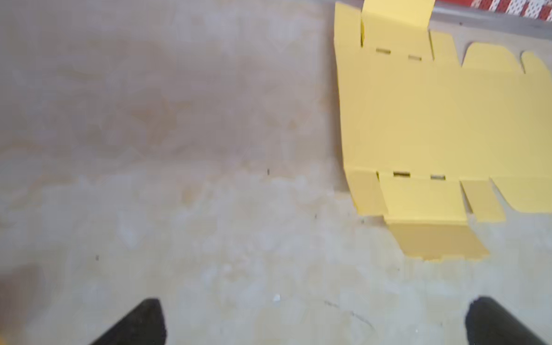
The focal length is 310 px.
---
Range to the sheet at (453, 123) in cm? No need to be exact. Around 35 centimetres.
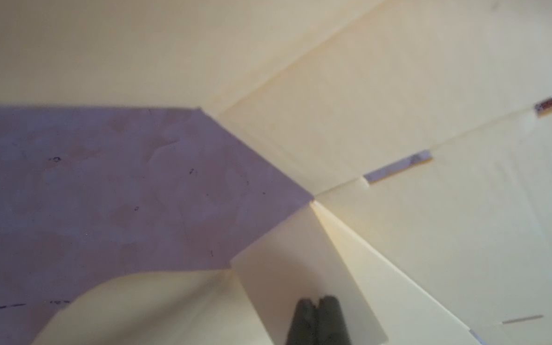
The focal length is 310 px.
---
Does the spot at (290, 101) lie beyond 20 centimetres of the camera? No
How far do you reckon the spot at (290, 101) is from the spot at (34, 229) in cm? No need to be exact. That's roughly 19 centimetres.
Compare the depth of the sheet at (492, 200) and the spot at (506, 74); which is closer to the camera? The spot at (506, 74), it seems.
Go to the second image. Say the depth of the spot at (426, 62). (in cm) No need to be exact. About 6 centimetres.
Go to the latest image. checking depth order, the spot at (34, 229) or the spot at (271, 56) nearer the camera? The spot at (271, 56) is closer.
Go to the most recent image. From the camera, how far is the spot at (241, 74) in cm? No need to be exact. 6 centimetres or so.
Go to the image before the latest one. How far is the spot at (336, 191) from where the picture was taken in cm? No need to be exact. The camera is 31 centimetres from the spot at (336, 191).
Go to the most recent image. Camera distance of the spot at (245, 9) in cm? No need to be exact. Depth: 5 centimetres.
